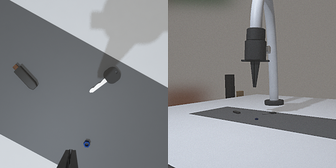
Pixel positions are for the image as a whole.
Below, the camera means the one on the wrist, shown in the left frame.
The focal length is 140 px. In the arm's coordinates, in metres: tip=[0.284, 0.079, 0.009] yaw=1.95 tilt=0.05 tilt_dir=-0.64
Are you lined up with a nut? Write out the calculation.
Nut: at (86, 145)
Where the gripper would land: (78, 116)
Gap right in the picture ≈ 0.014 m
Gap up in the picture ≈ -0.050 m
Picture right, in the arm's axes = (cos(yaw), sin(yaw)) = (cos(1.95), sin(1.95)) = (-0.370, 0.929)
Picture up, in the arm's axes = (-sin(yaw), cos(yaw)) = (-0.929, -0.370)
Move = gap right × picture right + gap up × picture up = 0.014 × (-0.370, 0.929) + (-0.050) × (-0.929, -0.370) = (0.041, 0.032) m
New position = tip + move = (0.284, 0.079) + (0.041, 0.032) = (0.325, 0.111) m
Distance to move = √(0.041² + 0.032²) = 0.052 m
Lined up (within 0.02 m)? 0.052 ≥ 0.02, so no
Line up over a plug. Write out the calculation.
Plug: at (25, 77)
Where the gripper would land: (78, 116)
Gap right in the picture ≈ -0.084 m
Gap up in the picture ≈ 0.064 m
Picture right, in the arm's axes = (cos(yaw), sin(yaw)) = (cos(1.95), sin(1.95)) = (-0.370, 0.929)
Picture up, in the arm's axes = (-sin(yaw), cos(yaw)) = (-0.929, -0.370)
Move = gap right × picture right + gap up × picture up = -0.084 × (-0.370, 0.929) + 0.064 × (-0.929, -0.370) = (-0.028, -0.102) m
New position = tip + move = (0.284, 0.079) + (-0.028, -0.102) = (0.256, -0.023) m
Distance to move = √((-0.028)² + (-0.102)²) = 0.106 m
Lined up before moving (within 0.02 m)? 0.106 ≥ 0.02, so no
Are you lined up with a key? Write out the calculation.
Key: at (108, 77)
Where the gripper would land: (78, 116)
Gap right in the picture ≈ 0.046 m
Gap up in the picture ≈ 0.064 m
Picture right, in the arm's axes = (cos(yaw), sin(yaw)) = (cos(1.95), sin(1.95)) = (-0.370, 0.929)
Picture up, in the arm's axes = (-sin(yaw), cos(yaw)) = (-0.929, -0.370)
Move = gap right × picture right + gap up × picture up = 0.046 × (-0.370, 0.929) + 0.064 × (-0.929, -0.370) = (-0.076, 0.019) m
New position = tip + move = (0.284, 0.079) + (-0.076, 0.019) = (0.208, 0.098) m
Distance to move = √((-0.076)² + 0.019²) = 0.078 m
Lined up (within 0.02 m)? 0.078 ≥ 0.02, so no
